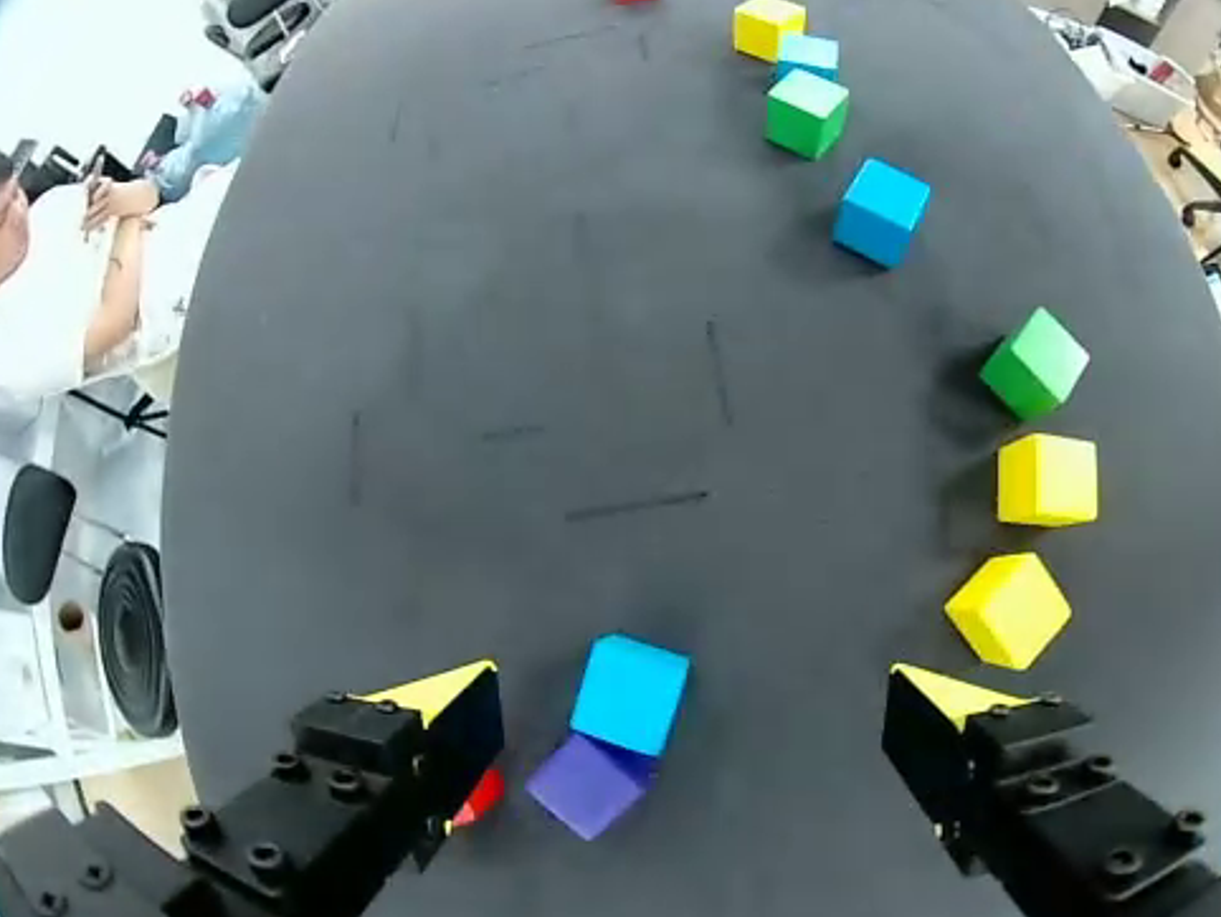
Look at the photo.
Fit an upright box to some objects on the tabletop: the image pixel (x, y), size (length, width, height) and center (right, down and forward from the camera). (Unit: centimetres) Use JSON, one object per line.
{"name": "yellow cube", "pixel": [1012, 609], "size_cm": [3.4, 3.4, 3.0], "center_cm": [13.7, 5.4, 14.6]}
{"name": "yellow cube", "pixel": [1042, 480], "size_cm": [3.2, 3.1, 3.0], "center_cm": [16.0, 0.9, 15.1]}
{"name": "green cube", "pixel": [1039, 366], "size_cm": [3.3, 3.3, 3.0], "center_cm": [16.3, -3.8, 16.1]}

